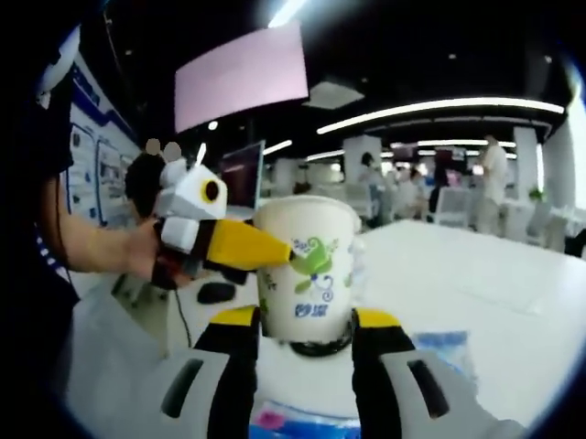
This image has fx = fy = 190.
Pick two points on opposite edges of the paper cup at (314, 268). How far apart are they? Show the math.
Actual size ~ 5.1 cm
Edges: (262, 268), (352, 268)
Apparent size = 352 - 262 = 90 px
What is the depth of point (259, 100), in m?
0.524
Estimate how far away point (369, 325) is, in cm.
8.3
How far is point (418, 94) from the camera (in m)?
2.781
